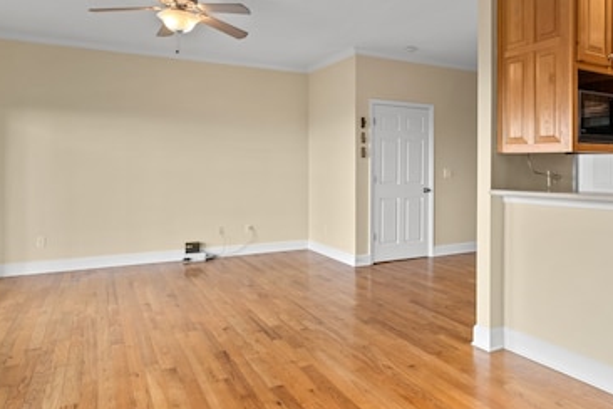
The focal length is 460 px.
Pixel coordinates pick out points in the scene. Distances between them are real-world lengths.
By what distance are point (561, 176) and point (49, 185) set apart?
546 cm

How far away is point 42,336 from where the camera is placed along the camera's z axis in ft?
12.1

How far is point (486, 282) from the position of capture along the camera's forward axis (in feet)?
10.2

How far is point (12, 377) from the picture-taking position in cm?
300

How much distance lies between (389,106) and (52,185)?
4.19 metres

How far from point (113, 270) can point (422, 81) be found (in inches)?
181

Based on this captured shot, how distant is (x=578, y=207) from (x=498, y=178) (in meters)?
0.58

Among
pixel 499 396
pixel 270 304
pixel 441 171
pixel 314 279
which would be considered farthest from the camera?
pixel 441 171

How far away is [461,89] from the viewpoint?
6293mm

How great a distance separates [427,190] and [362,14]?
2.74 metres

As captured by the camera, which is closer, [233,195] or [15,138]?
[15,138]

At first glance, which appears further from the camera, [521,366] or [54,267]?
[54,267]

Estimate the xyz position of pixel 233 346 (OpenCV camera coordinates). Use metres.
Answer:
(-0.48, 0.97, 3.36)

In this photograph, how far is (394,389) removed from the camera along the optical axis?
2626 mm

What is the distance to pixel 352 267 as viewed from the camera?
18.8 ft

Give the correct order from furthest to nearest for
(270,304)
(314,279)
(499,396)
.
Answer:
1. (314,279)
2. (270,304)
3. (499,396)

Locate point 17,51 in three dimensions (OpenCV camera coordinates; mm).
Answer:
(-3236, -1763, 5431)

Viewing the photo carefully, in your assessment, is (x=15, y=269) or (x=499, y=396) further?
(x=15, y=269)

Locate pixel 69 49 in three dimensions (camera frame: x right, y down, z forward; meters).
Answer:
(-2.78, -1.87, 5.63)

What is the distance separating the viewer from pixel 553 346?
9.22ft

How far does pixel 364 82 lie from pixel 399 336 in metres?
3.37

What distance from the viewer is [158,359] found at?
10.4 feet

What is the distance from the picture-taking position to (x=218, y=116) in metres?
6.34
